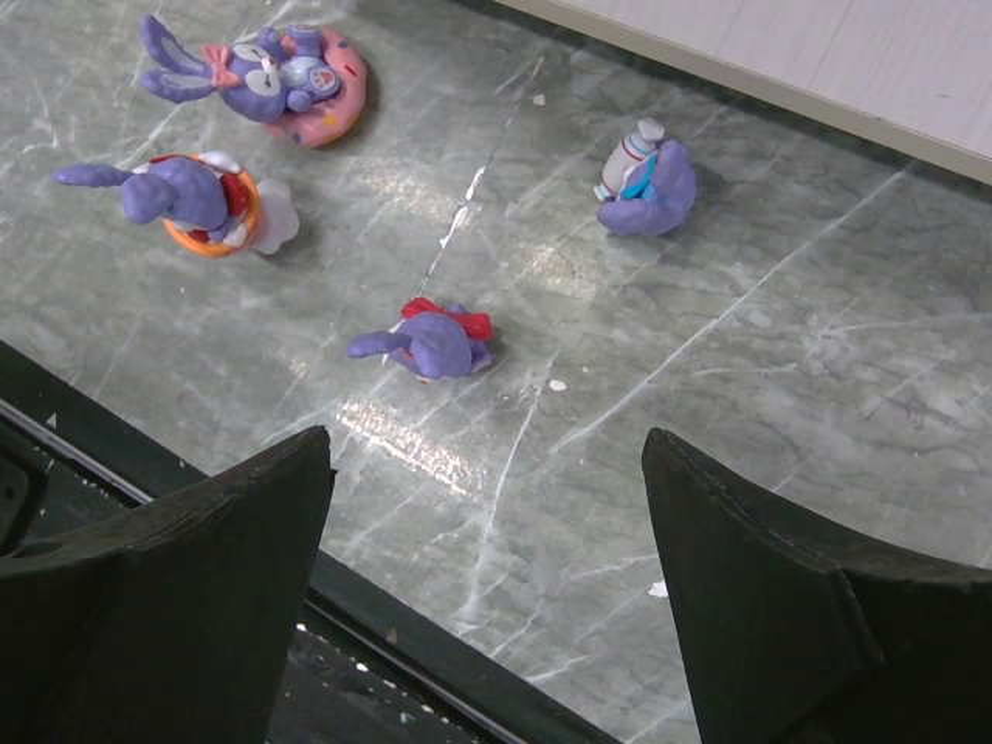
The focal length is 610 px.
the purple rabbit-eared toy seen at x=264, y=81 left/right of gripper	left
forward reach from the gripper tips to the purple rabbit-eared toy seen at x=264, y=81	8.0 in
